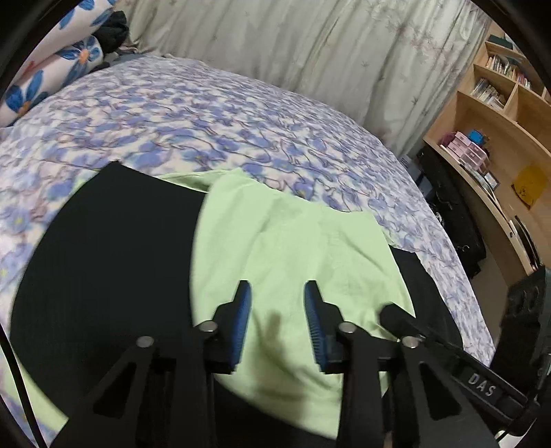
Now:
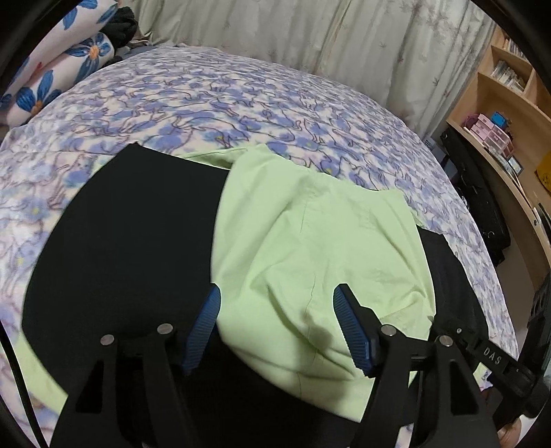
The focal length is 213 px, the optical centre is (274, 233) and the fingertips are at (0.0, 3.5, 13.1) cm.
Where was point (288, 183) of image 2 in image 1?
[262, 206]
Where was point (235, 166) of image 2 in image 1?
[212, 189]
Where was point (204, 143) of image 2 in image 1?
[183, 162]
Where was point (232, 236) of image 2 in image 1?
[211, 257]
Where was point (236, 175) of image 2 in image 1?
[213, 198]
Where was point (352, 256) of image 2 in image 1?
[324, 274]
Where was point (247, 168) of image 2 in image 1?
[224, 191]
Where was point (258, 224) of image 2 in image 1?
[233, 248]
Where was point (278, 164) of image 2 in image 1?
[253, 188]
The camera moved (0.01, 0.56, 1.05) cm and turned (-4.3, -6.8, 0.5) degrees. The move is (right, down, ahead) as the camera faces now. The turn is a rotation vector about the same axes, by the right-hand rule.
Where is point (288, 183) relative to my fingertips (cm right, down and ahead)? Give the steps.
Same point in image 1: (262, 206)
Lens distortion: small
Without the rotation = (262, 206) rotated by (4.3, 6.8, -0.5) degrees = (287, 190)
Shift in y = 190 - 183 = 7 px, too small to triangulate
Depth ≈ 21.0 cm
Right of the camera ≈ 1.4 cm
Down from the camera ≈ -5.1 cm
From the fingertips = (right, down, depth) - fingertips = (1.4, -5.1, 21.0) - (0.0, 3.5, 13.1) = (1.4, -8.6, 7.9) cm
Would the fingertips close on that exact spot? no
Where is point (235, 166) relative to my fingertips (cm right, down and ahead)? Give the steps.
Same point in image 1: (212, 189)
Lens distortion: small
Without the rotation = (212, 189) rotated by (4.3, 6.8, -0.5) degrees = (237, 174)
Shift in y = 174 - 166 = 8 px, too small to triangulate
Depth ≈ 21.3 cm
Right of the camera ≈ -4.1 cm
Down from the camera ≈ -7.1 cm
From the fingertips = (right, down, depth) - fingertips = (-4.1, -7.1, 21.3) - (0.0, 3.5, 13.1) = (-4.1, -10.6, 8.2) cm
Would the fingertips close on that exact spot? no
